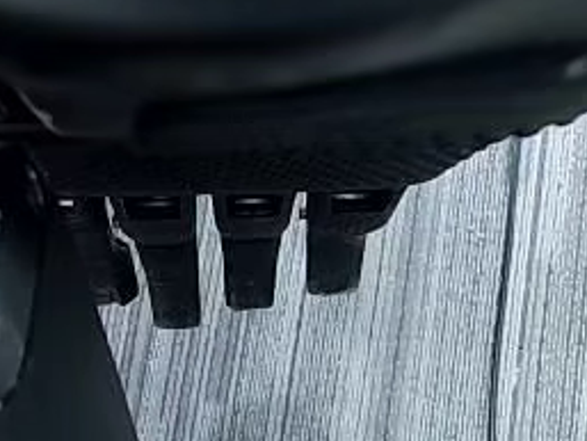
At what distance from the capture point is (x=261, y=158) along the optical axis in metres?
0.07

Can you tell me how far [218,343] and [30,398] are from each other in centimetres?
54.3

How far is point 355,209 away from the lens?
0.357ft

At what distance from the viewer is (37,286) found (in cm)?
6.1

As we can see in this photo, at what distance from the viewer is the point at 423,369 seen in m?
0.57

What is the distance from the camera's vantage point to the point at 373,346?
58.3 cm

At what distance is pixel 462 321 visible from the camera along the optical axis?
23.05 inches

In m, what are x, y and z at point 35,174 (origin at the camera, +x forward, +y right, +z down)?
(0.065, -0.025, -0.005)

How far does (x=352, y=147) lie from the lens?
72mm

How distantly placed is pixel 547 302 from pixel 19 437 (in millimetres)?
574

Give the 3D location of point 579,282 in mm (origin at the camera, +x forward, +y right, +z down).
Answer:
(591, 222, 53)

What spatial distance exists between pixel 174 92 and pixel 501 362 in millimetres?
556

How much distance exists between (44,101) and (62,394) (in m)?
0.03

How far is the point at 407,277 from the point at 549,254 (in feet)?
0.36

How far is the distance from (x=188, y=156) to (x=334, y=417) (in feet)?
1.72

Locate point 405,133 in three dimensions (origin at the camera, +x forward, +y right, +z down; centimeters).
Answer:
(6.9, 1.0, -0.7)

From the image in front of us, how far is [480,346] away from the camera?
57.7 cm

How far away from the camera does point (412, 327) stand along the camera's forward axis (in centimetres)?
58.7
